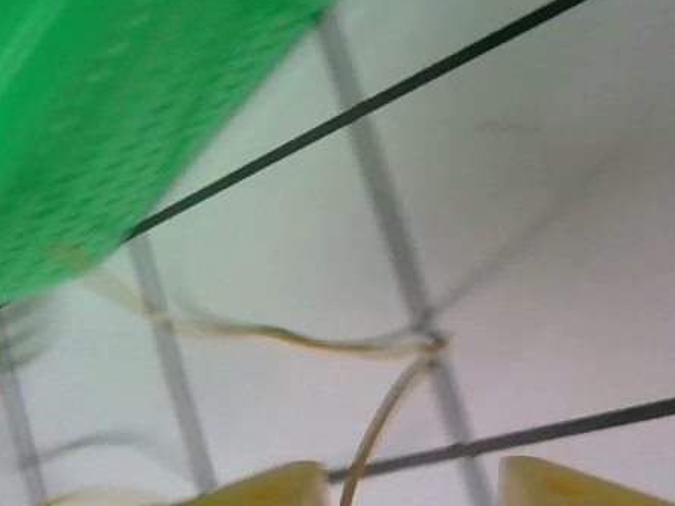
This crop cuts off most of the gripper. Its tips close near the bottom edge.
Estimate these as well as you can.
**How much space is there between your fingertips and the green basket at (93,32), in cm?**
10.2 cm.

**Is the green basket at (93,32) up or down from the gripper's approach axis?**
Up.

